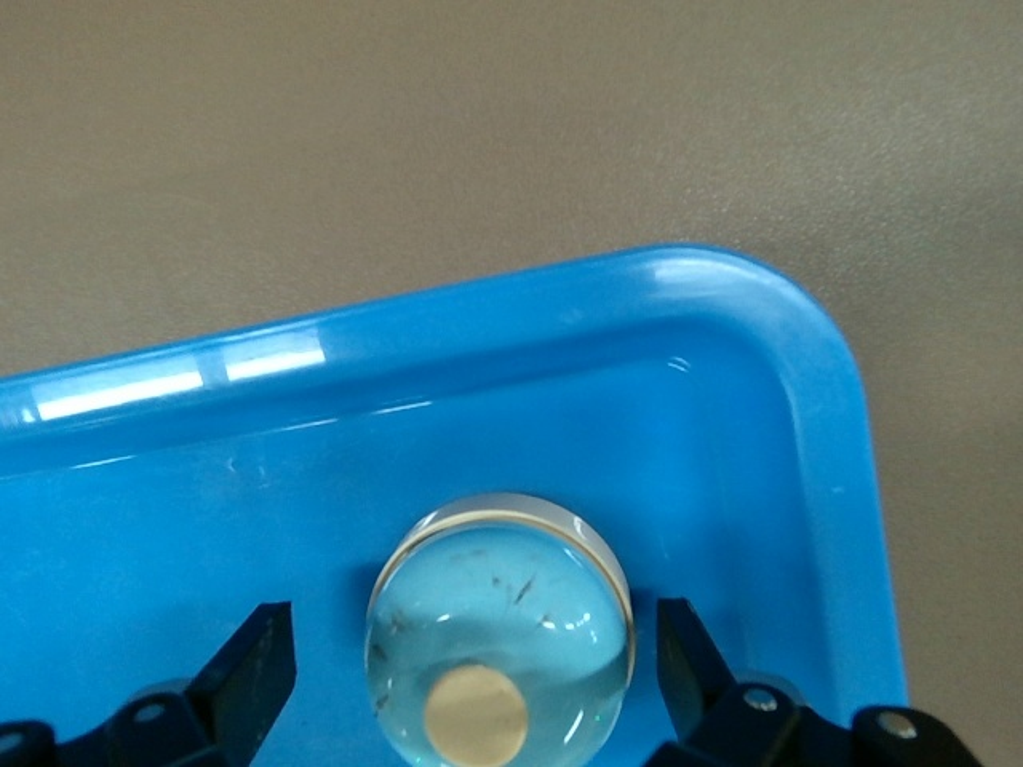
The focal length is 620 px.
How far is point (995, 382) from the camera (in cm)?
14.3
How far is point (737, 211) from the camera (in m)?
0.145
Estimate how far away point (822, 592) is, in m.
0.120
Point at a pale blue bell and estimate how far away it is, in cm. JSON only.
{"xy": [499, 636], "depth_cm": 12.0}
